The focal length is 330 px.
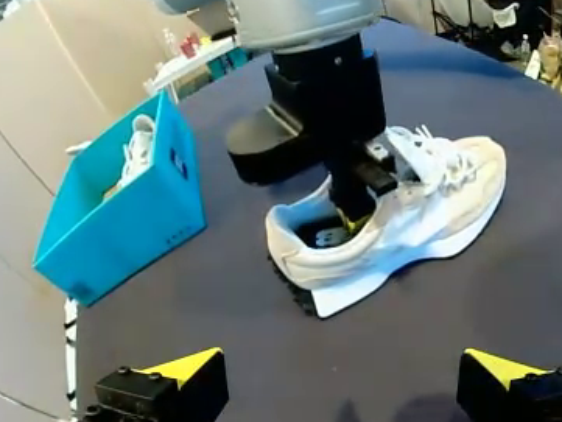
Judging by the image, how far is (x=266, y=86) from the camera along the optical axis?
0.79 m

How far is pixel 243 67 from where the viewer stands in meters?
0.99

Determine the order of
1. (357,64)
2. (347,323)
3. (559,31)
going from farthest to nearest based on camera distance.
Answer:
(559,31)
(347,323)
(357,64)

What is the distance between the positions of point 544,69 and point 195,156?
2188 millimetres

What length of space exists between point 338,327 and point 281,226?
0.410 ft

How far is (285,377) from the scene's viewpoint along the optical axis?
0.31 metres

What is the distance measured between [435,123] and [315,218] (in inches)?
10.90

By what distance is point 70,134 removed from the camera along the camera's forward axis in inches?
86.36

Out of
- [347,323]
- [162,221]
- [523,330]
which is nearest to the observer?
[523,330]

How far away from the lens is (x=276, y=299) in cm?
37.5

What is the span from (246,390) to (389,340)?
0.529ft

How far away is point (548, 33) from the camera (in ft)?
5.17

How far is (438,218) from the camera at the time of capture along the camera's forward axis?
291mm

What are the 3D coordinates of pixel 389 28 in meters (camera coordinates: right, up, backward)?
(0.281, 0.521, -0.791)

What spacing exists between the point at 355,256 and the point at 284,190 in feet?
0.76

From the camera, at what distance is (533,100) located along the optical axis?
0.41 metres

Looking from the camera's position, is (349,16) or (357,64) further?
(357,64)

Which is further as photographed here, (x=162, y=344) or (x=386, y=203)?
(x=162, y=344)

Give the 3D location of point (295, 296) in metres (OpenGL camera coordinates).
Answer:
(0.014, -0.097, -0.365)

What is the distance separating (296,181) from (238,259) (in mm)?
146

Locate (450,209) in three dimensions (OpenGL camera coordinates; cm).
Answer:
(16.5, 0.3, -29.2)

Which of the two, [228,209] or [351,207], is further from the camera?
[228,209]

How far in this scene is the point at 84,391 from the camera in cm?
40.8
